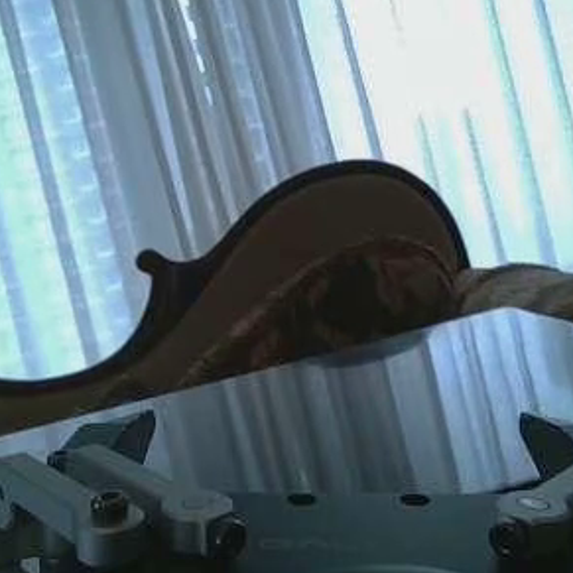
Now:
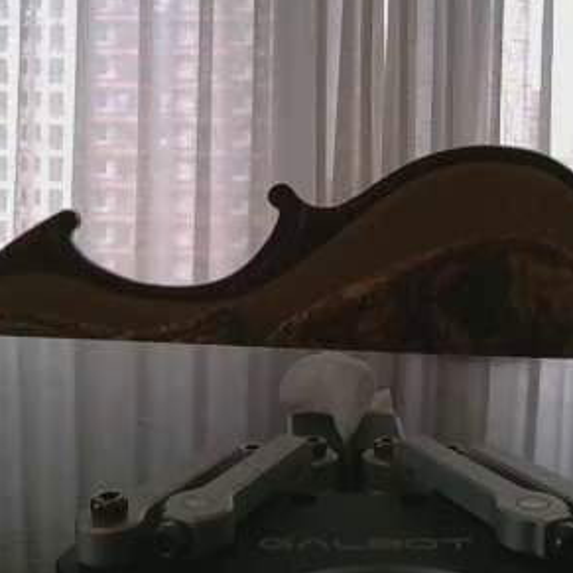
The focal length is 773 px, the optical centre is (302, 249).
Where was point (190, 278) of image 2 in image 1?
[83, 363]
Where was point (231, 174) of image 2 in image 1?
[96, 252]
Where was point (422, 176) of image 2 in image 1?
[274, 206]
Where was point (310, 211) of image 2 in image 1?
[179, 267]
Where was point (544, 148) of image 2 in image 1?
[376, 154]
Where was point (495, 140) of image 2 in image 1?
[332, 157]
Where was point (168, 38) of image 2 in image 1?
out of view
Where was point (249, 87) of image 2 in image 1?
[90, 162]
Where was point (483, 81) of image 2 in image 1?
[306, 106]
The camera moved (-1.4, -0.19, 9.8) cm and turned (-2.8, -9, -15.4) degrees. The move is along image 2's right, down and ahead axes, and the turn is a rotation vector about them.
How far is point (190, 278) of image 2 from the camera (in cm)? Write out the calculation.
In image 1: (83, 363)
Lens distortion: small
With the camera's turn undone = (83, 363) rotated by (2.8, 9, 15.4) degrees = (193, 278)
Parallax in x = 193 - 190 = 3 px, too small to triangulate
Depth by eye ≈ 250.3 cm
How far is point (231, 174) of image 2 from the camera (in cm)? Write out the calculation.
In image 1: (96, 252)
Lens distortion: small
With the camera's turn undone = (96, 252) rotated by (2.8, 9, 15.4) degrees = (231, 178)
Parallax in y = 178 - 174 = 4 px, too small to triangulate
Depth by eye ≈ 247.9 cm
